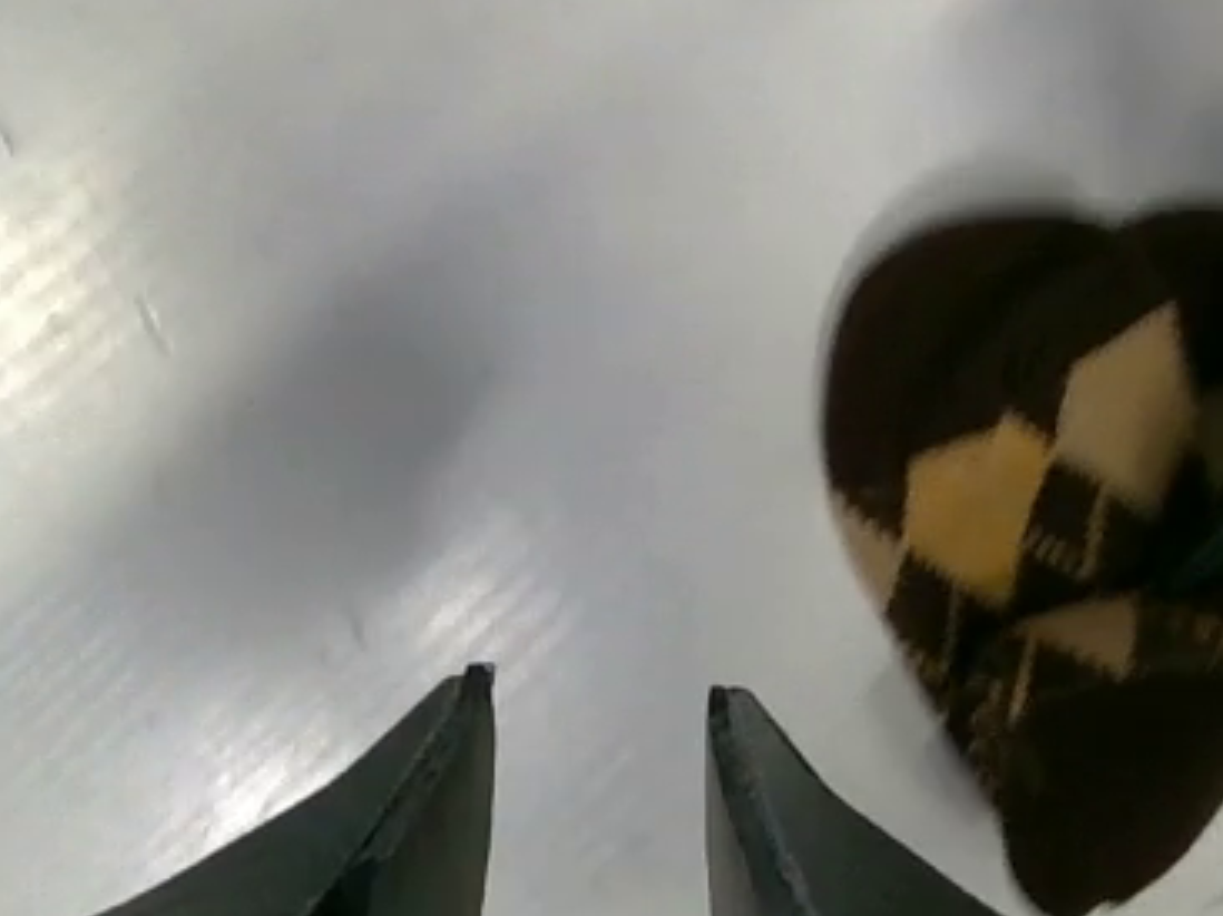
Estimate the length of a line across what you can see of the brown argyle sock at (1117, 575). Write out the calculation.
Actual size ≈ 12.7 cm
Opposite edges: (1036, 215), (1180, 854)
Apparent size = √((1180 − 1036)² + (854 − 215)²) = 655 px
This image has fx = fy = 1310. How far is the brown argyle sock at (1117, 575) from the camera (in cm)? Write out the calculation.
Distance = focal length × actual size / apparent size = 1310 × 12.7 / 655 = 25.4 cm
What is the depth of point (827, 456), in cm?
25.8
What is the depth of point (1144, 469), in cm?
24.7
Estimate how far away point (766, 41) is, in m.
0.24
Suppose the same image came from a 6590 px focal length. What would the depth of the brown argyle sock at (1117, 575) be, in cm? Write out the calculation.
Distance = focal length × actual size / apparent size = 6590 × 12.7 / 655 = 127.8 cm
